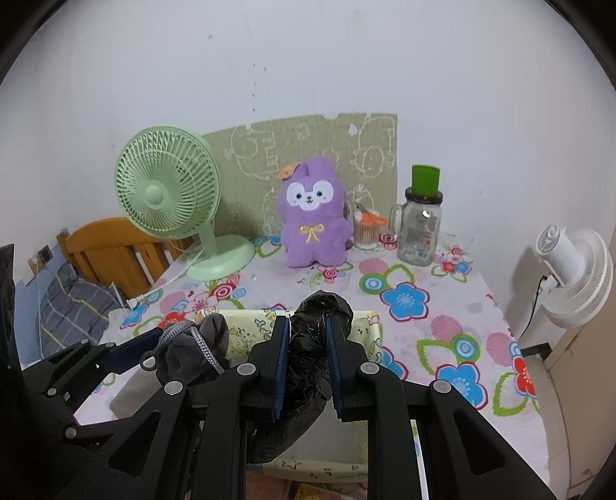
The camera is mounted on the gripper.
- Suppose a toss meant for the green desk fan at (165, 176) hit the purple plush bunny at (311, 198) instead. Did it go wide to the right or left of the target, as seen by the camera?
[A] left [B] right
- B
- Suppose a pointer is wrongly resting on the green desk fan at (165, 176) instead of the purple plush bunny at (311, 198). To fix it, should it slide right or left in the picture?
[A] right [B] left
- A
